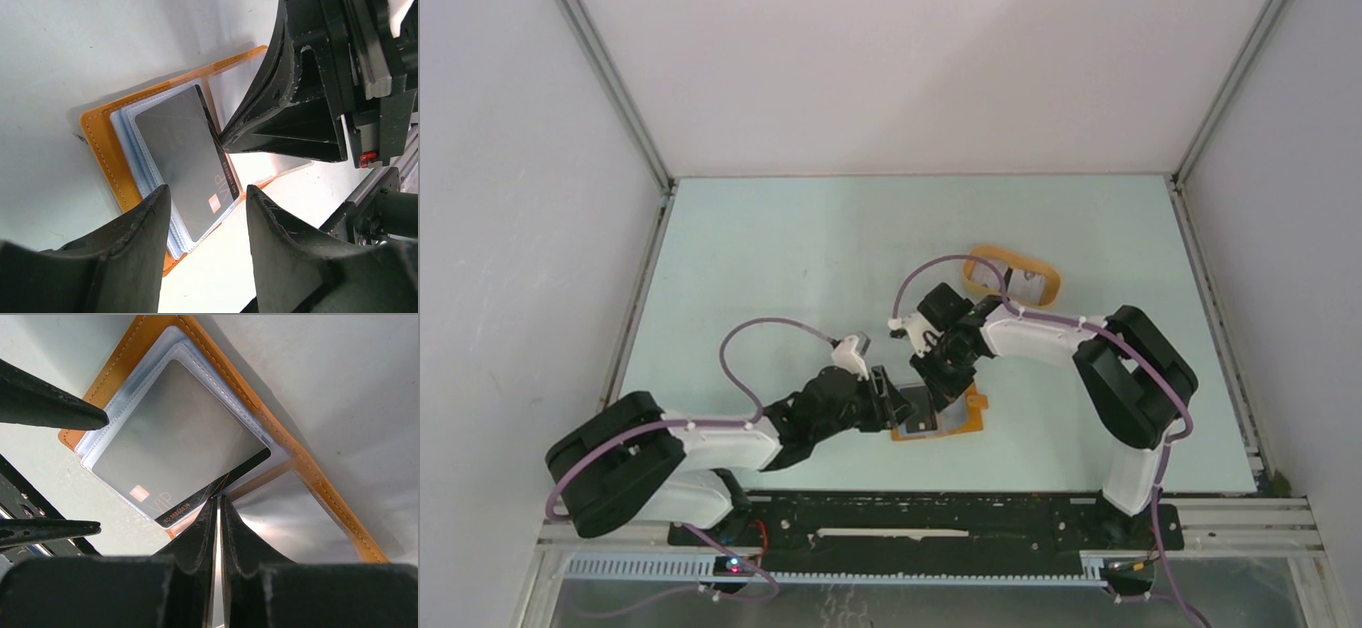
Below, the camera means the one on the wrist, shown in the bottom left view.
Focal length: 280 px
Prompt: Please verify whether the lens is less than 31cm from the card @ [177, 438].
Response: yep

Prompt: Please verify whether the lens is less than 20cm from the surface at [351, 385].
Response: yep

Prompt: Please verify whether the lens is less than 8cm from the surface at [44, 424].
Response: nope

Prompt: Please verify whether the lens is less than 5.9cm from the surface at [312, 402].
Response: nope

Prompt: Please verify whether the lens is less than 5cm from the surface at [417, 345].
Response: nope

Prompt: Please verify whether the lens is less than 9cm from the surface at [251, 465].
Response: nope

